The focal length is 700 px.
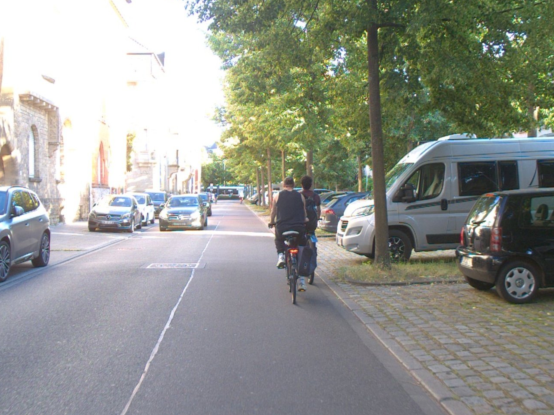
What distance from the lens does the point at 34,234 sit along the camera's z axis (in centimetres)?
1364

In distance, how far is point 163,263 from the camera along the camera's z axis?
14.4 meters

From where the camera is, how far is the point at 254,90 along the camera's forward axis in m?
24.0

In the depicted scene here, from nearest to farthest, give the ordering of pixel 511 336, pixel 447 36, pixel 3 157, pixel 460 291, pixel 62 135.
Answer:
pixel 511 336 → pixel 460 291 → pixel 447 36 → pixel 3 157 → pixel 62 135

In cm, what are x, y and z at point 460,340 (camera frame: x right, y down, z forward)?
(184, 128, 709)

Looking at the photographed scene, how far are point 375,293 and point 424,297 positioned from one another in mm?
805

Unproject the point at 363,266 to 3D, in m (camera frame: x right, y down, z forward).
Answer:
(1.56, 1.02, 12.65)

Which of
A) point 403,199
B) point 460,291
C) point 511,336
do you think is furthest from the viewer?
point 403,199

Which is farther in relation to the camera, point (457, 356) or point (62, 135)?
point (62, 135)

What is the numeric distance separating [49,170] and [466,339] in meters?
25.4

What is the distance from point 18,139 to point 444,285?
62.7 ft

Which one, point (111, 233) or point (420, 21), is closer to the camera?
point (420, 21)

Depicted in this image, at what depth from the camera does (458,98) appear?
1203 cm

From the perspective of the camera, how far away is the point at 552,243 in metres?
9.29

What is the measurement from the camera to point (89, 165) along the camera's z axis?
37683 mm

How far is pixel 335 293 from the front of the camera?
1068cm

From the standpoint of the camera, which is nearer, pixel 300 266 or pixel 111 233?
pixel 300 266

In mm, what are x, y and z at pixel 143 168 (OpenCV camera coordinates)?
(-13046, -3576, 67519)

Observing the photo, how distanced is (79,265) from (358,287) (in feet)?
21.3

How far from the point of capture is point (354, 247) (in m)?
14.3

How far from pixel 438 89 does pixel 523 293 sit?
4399 mm

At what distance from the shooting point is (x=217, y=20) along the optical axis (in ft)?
36.1

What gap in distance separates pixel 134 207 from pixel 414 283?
760 inches
